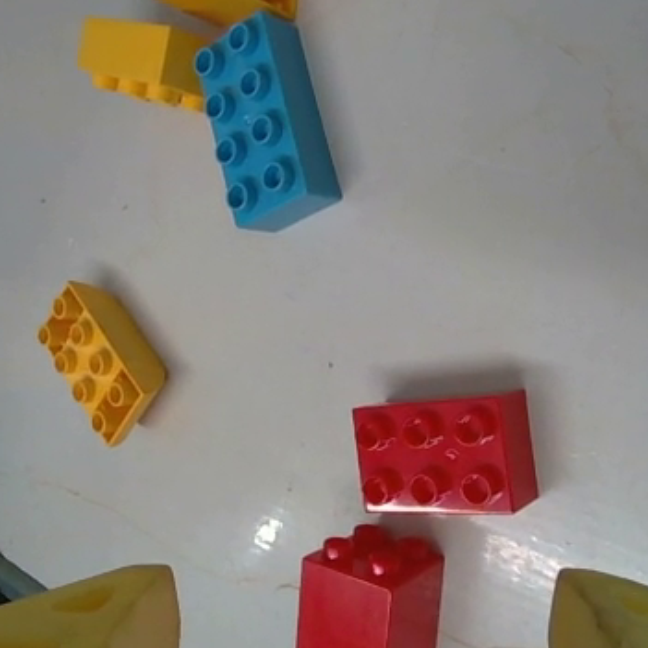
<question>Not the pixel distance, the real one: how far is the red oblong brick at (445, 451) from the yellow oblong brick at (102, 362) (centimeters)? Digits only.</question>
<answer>14.7</answer>
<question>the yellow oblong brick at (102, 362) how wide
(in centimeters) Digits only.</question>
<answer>3.7</answer>
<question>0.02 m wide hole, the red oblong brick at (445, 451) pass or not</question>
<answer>no</answer>
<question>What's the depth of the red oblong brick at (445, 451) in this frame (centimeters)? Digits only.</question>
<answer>20.0</answer>
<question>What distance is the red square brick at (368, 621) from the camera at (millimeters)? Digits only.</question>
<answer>202</answer>
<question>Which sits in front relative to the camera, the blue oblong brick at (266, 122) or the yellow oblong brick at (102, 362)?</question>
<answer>blue oblong brick</answer>
